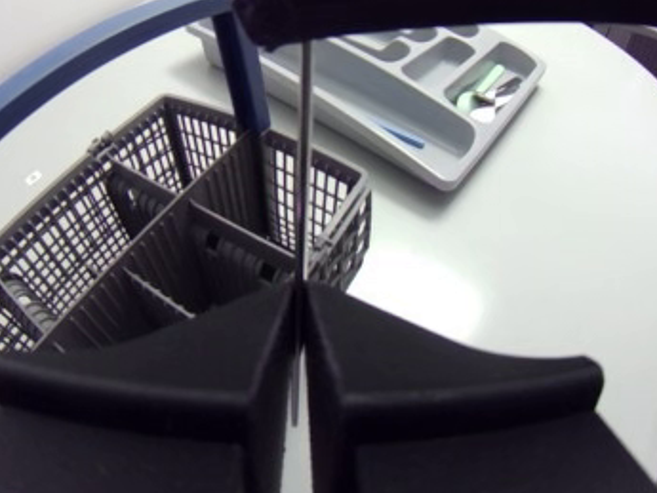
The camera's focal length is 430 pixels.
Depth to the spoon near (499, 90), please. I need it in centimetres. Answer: Approximately 45.8 centimetres
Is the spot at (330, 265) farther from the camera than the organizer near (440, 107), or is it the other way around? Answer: The organizer near (440, 107)
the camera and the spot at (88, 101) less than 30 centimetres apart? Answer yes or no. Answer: No
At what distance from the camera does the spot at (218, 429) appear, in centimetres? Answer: Approximately 4.1 centimetres
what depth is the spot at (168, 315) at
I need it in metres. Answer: Approximately 0.195 metres
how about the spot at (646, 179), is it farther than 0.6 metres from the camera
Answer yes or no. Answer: No
